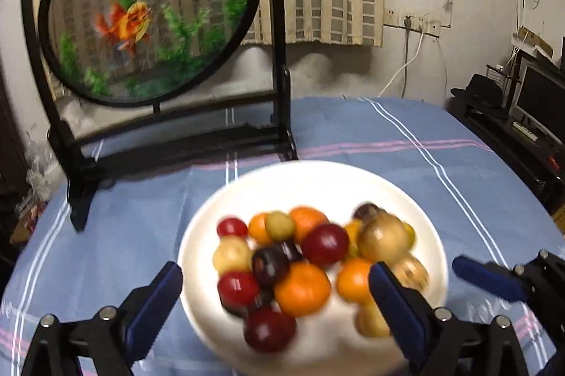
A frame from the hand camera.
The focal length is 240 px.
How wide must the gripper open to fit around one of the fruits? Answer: 38 mm.
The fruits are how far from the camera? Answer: 189 mm.
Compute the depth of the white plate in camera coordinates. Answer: 293 mm.
